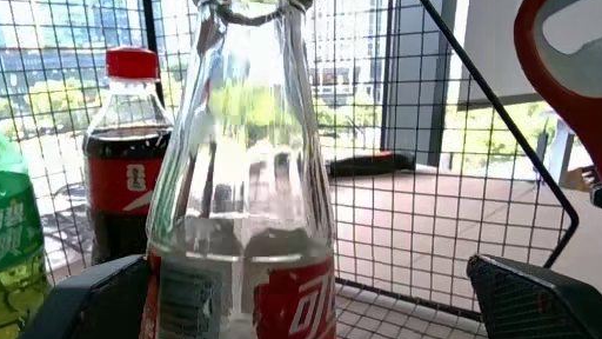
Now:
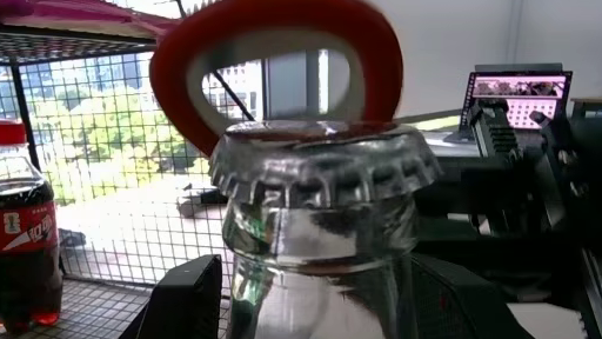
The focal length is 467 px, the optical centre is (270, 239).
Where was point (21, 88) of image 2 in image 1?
[152, 18]
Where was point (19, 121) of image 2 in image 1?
[149, 51]
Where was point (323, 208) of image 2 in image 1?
moved
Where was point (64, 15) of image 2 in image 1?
out of view
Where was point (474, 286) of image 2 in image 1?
on the gripper
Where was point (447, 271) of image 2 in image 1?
on the gripper
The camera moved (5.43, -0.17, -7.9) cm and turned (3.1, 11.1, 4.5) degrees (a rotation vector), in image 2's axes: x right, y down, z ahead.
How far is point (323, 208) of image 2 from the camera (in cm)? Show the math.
Same point in image 1: it moved, so can't triangulate
Depth ≈ 7.0 cm
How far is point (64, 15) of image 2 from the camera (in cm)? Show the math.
Same point in image 1: out of view, so can't triangulate
Depth ≈ 22.7 cm
